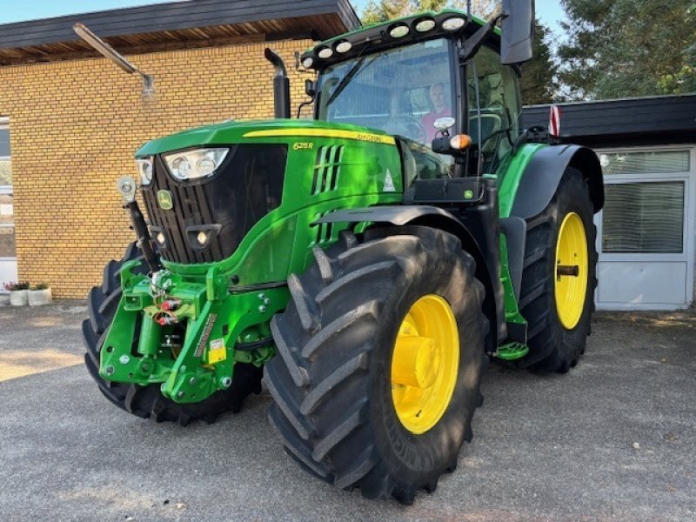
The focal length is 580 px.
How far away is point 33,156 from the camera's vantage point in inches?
383

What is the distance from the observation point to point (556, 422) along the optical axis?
3.61 meters

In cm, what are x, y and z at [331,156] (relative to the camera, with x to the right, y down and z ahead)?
(-8, -55, 302)

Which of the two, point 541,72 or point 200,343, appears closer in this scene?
point 200,343

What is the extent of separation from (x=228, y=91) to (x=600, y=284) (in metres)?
6.17

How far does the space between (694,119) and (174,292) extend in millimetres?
6941

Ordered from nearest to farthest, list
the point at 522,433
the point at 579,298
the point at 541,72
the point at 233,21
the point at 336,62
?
the point at 522,433 < the point at 336,62 < the point at 579,298 < the point at 233,21 < the point at 541,72

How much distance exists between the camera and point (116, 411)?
13.3 ft

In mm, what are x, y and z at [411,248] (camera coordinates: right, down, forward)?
(288, -58, 2641)

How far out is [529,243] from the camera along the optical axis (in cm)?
421

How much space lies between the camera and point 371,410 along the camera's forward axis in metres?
2.35

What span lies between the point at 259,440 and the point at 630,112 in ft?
21.5

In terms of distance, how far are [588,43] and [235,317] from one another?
25.4 metres

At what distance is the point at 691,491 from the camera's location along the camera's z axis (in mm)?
2715

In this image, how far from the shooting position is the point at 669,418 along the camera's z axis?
3699mm

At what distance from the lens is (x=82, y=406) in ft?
13.8

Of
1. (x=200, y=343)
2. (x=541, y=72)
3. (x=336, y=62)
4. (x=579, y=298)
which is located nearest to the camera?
(x=200, y=343)

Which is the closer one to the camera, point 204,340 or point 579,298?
point 204,340

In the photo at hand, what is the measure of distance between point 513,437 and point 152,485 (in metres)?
2.01

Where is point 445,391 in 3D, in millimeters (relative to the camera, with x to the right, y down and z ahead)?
(504, 670, 2977)

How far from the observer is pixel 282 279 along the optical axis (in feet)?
9.55

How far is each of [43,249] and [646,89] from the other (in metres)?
17.0

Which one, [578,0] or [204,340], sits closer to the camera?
[204,340]
